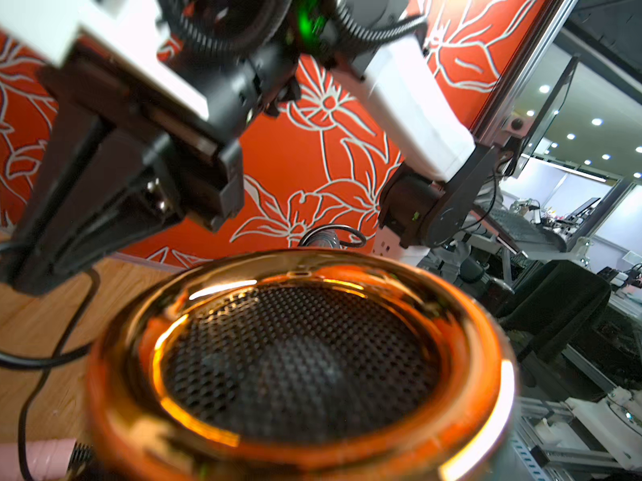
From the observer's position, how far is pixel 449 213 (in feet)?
1.159

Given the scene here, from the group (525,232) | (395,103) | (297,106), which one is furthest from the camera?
(525,232)

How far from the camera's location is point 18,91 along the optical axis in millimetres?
466

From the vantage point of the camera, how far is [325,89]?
0.578 metres

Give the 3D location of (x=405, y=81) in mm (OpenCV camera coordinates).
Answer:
(70, -126, 232)

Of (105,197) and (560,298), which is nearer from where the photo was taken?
(105,197)

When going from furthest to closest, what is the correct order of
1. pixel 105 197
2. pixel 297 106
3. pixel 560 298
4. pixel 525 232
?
pixel 560 298 → pixel 525 232 → pixel 297 106 → pixel 105 197

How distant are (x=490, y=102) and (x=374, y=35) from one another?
61.1cm

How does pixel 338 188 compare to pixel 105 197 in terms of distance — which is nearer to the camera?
pixel 105 197

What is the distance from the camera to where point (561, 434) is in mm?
725

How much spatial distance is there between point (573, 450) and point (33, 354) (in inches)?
42.06

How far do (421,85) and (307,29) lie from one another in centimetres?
11.8

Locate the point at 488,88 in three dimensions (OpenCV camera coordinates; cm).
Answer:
(38.7, -33.3, 65.2)

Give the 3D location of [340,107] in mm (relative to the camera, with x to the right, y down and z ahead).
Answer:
(42, -279, 601)

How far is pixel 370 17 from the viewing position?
7.44 inches

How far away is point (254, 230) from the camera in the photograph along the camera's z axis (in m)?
0.698

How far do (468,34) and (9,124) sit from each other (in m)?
0.961

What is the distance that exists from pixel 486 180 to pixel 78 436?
0.590 metres

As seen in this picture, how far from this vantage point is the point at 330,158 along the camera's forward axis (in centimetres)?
65.1

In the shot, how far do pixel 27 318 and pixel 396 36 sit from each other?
618 mm

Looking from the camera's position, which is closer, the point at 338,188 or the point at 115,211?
the point at 115,211

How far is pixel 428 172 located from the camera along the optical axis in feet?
1.087

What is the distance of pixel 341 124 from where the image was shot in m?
0.618
